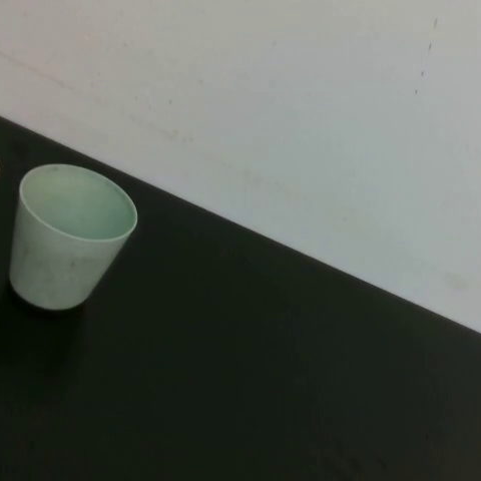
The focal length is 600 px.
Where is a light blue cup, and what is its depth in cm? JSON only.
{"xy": [76, 219], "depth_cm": 46.0}
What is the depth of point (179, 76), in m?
0.57
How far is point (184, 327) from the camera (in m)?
0.50
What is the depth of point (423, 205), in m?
0.63
